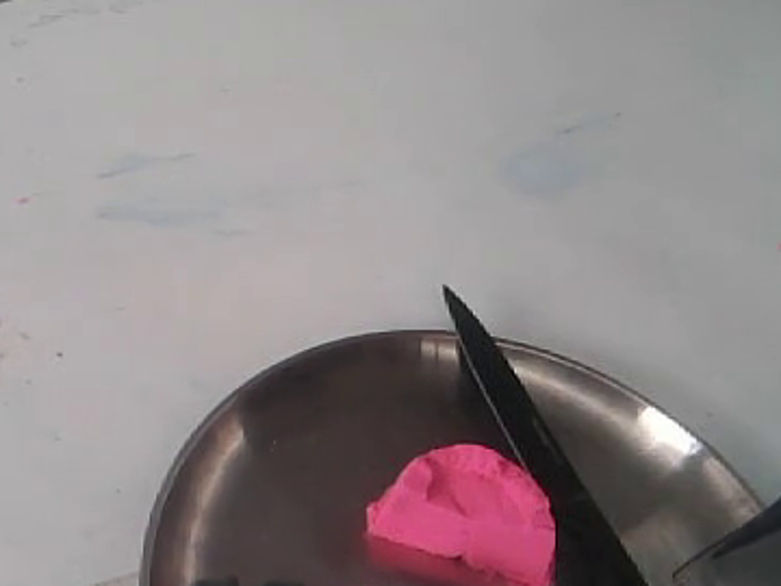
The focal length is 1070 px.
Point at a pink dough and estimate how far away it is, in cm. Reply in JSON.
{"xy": [467, 513], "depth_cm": 42.6}
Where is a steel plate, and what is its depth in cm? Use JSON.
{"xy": [261, 467], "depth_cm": 46.0}
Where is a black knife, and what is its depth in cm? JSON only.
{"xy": [586, 532], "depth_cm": 41.9}
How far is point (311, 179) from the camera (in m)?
0.602
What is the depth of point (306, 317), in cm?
52.7
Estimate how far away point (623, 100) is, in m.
0.674
